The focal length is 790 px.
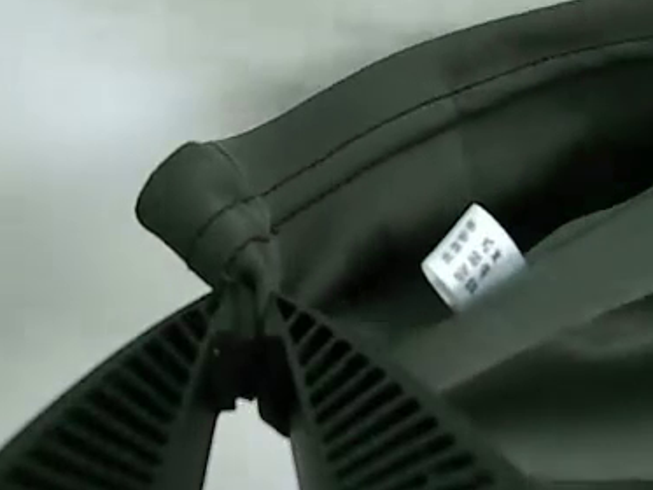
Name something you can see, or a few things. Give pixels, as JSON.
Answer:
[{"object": "black shirt", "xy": [585, 214]}]

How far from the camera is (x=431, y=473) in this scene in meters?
0.091

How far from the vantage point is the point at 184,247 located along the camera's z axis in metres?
0.142

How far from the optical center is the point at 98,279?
9.05 inches

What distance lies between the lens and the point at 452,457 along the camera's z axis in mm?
92

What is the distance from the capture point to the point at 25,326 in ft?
0.773

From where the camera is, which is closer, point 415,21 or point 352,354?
point 352,354

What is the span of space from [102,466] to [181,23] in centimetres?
14.2

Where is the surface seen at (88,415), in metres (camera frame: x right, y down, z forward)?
(-0.030, 0.021, 0.099)

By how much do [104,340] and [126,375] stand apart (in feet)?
0.446

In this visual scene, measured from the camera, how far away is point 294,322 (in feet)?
0.405

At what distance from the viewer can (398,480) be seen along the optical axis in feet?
0.293

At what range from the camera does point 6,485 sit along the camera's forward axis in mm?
88

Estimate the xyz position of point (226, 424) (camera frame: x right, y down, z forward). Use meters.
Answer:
(-0.030, 0.054, 0.243)

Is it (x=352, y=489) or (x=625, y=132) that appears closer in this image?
(x=352, y=489)

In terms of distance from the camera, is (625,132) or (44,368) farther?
(44,368)

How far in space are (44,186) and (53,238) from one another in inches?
0.62
